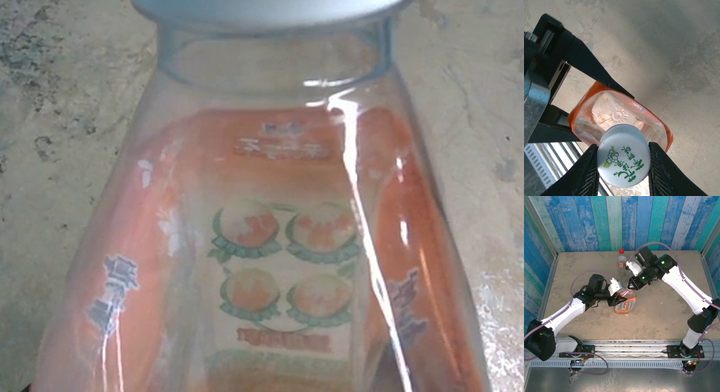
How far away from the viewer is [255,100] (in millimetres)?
402

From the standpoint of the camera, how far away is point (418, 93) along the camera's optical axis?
1.343 feet

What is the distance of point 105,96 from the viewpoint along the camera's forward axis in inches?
14.46

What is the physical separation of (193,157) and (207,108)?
5.6 centimetres

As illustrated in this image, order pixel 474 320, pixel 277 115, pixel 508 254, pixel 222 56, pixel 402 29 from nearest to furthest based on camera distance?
1. pixel 474 320
2. pixel 508 254
3. pixel 277 115
4. pixel 222 56
5. pixel 402 29

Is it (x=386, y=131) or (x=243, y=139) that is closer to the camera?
(x=243, y=139)

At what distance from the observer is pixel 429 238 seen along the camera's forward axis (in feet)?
1.136

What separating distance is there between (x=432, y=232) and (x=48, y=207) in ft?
0.787

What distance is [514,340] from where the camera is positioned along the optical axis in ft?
1.009

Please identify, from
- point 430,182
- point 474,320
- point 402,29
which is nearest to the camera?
point 474,320

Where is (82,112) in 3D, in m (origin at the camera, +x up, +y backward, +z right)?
(0.057, -0.357, -0.122)

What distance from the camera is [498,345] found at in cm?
30.4

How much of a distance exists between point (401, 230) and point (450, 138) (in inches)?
3.41

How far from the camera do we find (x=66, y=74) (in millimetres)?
374

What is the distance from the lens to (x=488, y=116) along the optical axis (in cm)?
40.5

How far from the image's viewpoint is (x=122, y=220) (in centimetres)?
31.0

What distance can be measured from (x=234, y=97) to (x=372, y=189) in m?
0.124

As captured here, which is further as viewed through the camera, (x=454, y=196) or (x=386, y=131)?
(x=386, y=131)

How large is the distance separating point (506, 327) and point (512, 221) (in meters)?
0.075

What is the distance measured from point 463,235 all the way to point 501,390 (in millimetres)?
94

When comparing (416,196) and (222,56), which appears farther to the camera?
(222,56)

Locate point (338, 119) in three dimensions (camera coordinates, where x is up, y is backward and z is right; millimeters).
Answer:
(57, -396, 56)

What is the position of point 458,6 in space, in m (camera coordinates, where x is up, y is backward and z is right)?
(0.169, -0.479, 0.175)
